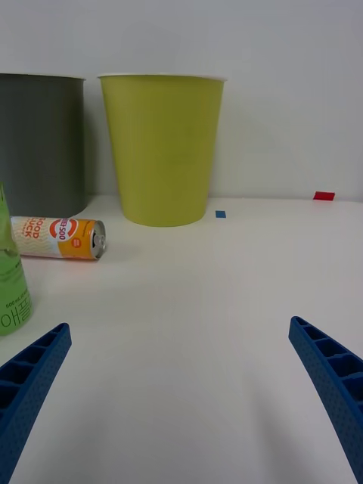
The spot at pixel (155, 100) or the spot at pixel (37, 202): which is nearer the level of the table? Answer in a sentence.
It's the spot at pixel (37, 202).
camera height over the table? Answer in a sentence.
The camera is at 203 mm.
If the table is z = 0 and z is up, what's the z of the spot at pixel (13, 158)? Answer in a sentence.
It's 113 mm up.
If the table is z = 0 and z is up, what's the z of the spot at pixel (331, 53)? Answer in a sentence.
It's 279 mm up.
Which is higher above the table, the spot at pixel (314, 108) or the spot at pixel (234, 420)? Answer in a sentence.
The spot at pixel (314, 108) is higher.
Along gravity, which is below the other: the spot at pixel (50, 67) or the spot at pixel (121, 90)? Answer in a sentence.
The spot at pixel (121, 90) is lower.
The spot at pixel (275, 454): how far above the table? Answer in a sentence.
Its height is 0 mm.
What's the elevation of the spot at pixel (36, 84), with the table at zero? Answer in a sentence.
It's 216 mm up.
